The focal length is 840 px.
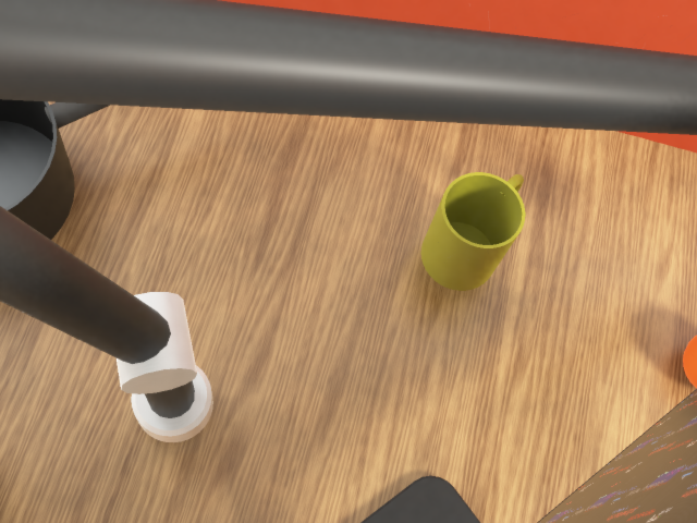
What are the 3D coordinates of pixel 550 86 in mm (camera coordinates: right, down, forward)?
(87, -75, 362)

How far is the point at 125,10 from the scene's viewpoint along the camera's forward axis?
0.279 m

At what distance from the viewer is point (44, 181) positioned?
0.729 metres

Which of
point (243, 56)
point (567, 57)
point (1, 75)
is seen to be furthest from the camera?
point (567, 57)

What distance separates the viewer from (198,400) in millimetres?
721

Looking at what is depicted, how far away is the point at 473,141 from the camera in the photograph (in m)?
0.897

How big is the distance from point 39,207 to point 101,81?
50.4 centimetres

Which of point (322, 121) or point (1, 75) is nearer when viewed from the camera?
point (1, 75)

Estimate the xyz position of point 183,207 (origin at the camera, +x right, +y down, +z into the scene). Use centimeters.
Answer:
(-16.3, -5.3, 83.1)

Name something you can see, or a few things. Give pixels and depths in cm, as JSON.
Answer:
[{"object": "mug", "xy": [476, 220], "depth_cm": 83.9}]

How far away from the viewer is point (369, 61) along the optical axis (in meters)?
0.320

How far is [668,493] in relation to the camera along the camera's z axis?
1.268 feet

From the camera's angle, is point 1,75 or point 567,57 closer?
point 1,75

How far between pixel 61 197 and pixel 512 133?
0.467 metres

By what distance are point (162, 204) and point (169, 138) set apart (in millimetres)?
75

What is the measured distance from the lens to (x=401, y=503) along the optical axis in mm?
728

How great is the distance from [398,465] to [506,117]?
45.9 cm

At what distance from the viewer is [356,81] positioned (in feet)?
1.049
